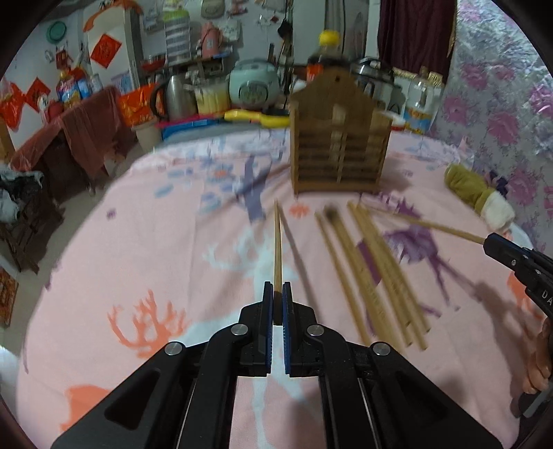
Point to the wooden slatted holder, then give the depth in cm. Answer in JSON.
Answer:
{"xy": [339, 149], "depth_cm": 27.5}

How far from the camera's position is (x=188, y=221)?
0.906 feet

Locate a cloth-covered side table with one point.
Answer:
(69, 138)

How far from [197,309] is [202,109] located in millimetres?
901

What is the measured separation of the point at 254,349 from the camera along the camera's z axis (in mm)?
68

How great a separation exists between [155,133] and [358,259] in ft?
6.351

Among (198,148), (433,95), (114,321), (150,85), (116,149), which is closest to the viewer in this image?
(114,321)

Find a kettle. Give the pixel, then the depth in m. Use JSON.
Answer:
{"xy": [176, 93], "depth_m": 0.687}

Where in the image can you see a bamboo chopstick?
(277, 242)

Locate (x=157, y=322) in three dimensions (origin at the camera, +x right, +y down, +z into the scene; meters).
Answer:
(-0.117, 0.085, 0.171)

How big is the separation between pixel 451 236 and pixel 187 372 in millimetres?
358

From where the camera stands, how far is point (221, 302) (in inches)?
7.57

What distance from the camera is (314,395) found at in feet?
0.427

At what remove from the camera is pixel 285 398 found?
0.129 meters

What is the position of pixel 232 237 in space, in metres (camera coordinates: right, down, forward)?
(-0.055, 0.002, 0.253)

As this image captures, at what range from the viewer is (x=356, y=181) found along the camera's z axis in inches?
12.23

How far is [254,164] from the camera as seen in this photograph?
0.390 meters

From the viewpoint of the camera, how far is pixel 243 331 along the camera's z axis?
0.073 m

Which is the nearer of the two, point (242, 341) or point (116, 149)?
point (242, 341)

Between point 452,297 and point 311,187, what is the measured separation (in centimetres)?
25.2

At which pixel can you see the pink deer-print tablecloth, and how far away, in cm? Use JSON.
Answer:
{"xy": [156, 242], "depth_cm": 24.9}

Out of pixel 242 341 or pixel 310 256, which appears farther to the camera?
pixel 310 256
